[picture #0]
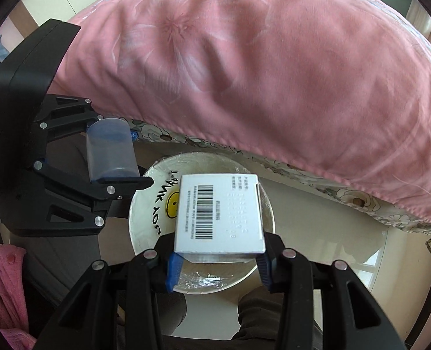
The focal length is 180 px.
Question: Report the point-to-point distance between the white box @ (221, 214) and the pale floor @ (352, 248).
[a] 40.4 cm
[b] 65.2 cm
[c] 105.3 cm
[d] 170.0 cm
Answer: b

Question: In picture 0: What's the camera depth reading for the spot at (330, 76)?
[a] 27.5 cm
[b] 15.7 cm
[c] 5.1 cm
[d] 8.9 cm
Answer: d

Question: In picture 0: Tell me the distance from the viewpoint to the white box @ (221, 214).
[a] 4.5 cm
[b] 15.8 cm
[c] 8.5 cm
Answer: c

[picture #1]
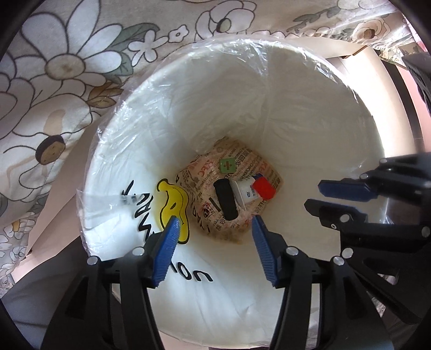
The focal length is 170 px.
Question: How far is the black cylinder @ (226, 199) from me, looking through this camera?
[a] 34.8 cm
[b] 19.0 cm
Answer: a

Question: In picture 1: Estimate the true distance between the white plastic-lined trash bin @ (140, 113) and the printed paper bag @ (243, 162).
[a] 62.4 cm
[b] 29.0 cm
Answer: b

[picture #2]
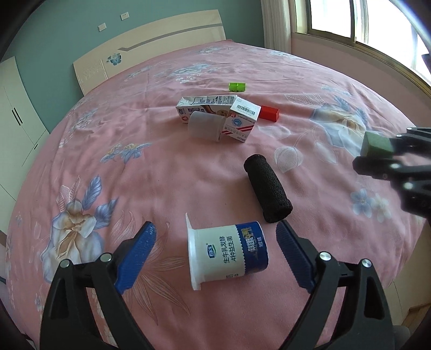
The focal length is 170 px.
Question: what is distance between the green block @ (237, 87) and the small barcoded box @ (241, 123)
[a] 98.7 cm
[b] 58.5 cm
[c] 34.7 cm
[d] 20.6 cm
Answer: d

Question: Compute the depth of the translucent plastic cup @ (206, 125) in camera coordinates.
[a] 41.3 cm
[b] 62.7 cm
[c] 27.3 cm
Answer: c

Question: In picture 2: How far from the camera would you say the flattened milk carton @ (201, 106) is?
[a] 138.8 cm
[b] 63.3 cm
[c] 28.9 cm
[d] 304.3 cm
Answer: c

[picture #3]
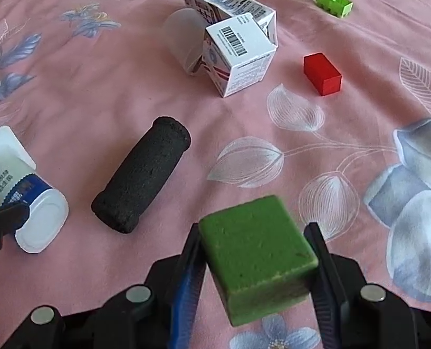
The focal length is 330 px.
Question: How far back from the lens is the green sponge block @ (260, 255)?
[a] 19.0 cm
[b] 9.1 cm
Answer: b

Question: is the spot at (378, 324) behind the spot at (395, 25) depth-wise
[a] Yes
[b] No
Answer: b

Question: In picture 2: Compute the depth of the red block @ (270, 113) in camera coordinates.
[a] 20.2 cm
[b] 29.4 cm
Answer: b

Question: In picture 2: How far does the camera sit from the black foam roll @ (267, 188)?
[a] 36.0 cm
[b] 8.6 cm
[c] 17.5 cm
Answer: c

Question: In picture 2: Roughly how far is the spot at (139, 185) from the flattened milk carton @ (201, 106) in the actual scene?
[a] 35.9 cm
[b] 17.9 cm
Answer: b

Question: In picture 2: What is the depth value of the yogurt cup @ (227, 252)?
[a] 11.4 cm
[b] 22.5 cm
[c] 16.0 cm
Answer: a

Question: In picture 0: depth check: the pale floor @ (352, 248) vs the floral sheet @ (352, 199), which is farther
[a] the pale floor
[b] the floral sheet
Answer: a

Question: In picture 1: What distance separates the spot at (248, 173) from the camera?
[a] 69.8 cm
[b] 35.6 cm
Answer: b

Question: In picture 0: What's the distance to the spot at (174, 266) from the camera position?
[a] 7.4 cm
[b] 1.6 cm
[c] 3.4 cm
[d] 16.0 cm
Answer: a

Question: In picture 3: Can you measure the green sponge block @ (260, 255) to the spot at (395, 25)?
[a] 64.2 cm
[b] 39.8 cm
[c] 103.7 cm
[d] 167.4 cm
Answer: b

